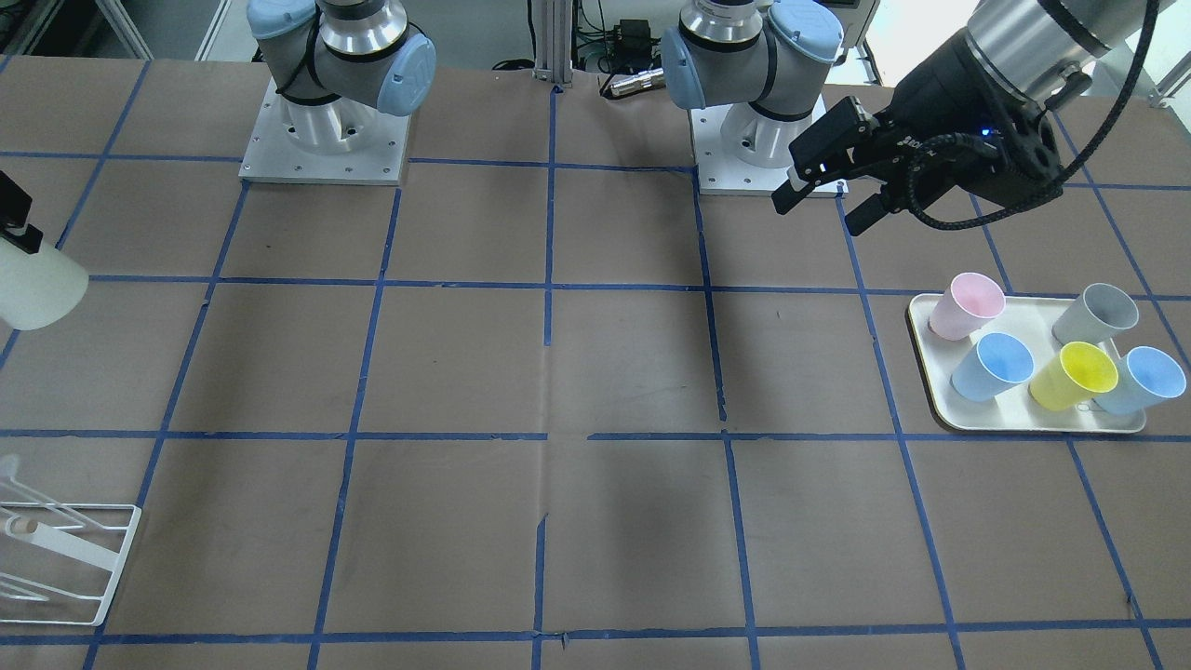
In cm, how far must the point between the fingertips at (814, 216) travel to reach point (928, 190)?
9.2
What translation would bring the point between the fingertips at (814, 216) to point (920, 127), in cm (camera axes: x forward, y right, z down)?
-11.3, 3.7, -4.0
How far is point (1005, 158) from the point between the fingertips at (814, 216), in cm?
17.9
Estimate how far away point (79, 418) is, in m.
0.834
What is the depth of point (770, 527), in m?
0.806
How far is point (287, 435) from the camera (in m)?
0.834
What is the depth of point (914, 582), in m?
0.780
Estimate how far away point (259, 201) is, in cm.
102.9
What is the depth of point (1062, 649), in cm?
75.3
